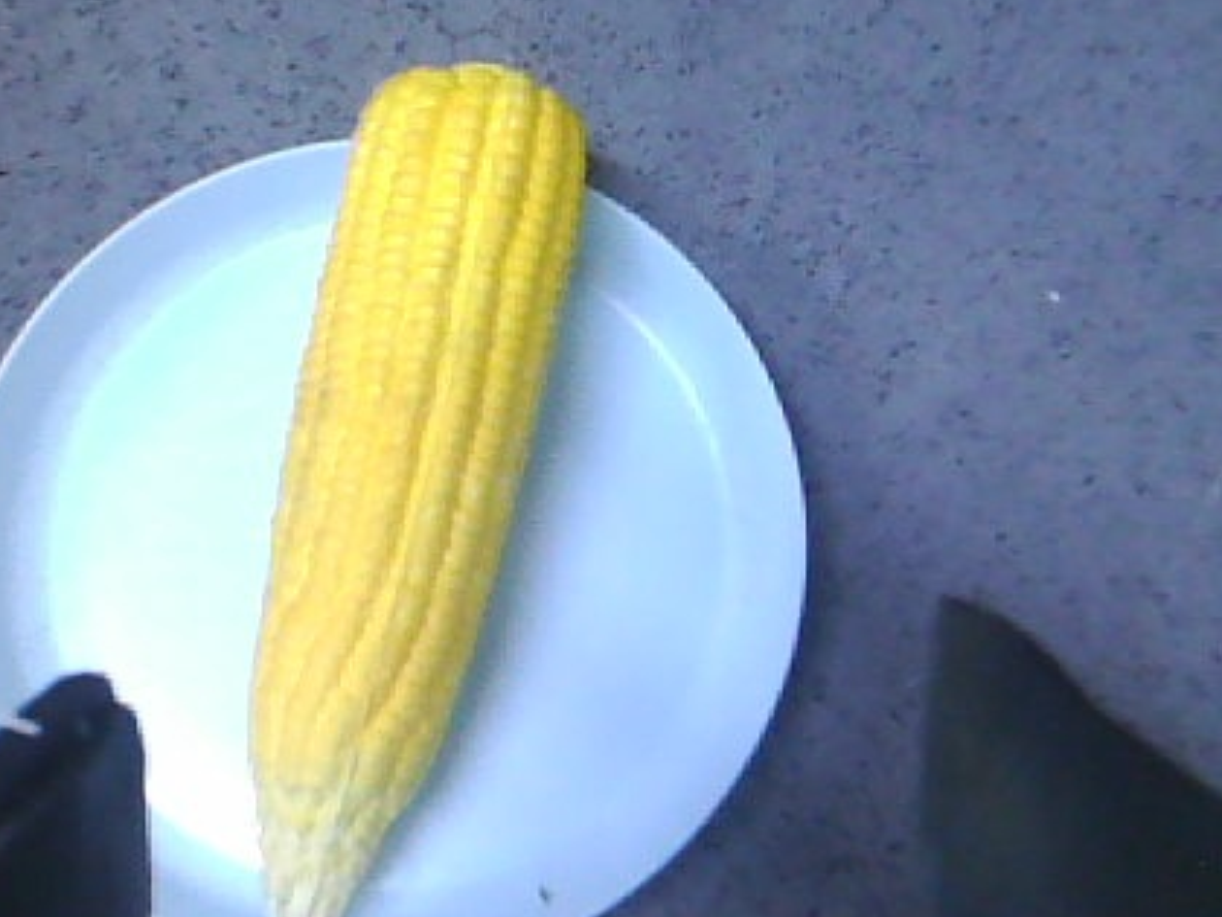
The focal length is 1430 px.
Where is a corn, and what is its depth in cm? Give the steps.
Location: (429, 347)
Endpoints: (284, 479), (507, 532)
Size in the image = √((507 − 284)² + (532 − 479)²) = 229 px
Real size ≈ 4.6 cm
Distance from the camera = focal length × real size / size in the image = 1430 × 4.6 / 229 = 28.7 cm
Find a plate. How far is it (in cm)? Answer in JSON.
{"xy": [126, 438], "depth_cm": 32.5}
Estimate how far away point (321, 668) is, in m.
0.27
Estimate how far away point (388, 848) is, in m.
0.30
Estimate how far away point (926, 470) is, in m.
0.33
